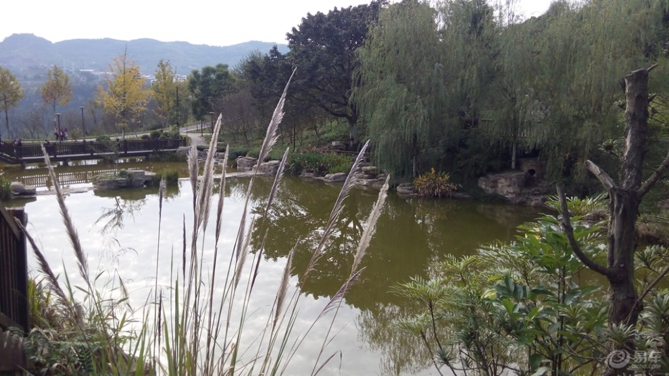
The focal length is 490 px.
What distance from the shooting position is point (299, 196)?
10.1 meters

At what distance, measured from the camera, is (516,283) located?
171 centimetres

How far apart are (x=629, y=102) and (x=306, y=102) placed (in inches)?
516

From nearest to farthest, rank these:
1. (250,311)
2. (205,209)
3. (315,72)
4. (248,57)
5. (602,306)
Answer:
(205,209) → (602,306) → (250,311) → (315,72) → (248,57)

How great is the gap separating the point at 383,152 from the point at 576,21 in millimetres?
4297

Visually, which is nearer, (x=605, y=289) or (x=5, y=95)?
(x=605, y=289)

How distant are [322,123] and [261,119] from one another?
6.92 ft

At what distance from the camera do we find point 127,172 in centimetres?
1066

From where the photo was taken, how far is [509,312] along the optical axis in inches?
57.0

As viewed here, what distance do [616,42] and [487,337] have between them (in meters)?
8.22

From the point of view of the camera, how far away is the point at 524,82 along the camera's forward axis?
9.09 metres

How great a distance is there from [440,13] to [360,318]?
8197 millimetres

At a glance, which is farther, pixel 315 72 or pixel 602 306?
pixel 315 72

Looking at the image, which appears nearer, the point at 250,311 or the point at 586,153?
the point at 250,311

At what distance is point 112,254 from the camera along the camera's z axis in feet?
17.6

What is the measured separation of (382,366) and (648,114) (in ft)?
7.98

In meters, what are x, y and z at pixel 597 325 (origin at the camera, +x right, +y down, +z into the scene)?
(0.75, 0.39, 1.39)

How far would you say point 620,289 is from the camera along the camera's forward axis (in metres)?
1.36

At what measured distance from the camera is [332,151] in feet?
45.4

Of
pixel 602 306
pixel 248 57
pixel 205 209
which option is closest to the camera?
pixel 205 209

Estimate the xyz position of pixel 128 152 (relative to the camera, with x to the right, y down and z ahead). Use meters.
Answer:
(-6.25, -1.09, 14.86)

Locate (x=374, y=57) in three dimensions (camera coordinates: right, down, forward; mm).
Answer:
(839, -2782, 10383)

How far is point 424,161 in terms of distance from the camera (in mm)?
10422
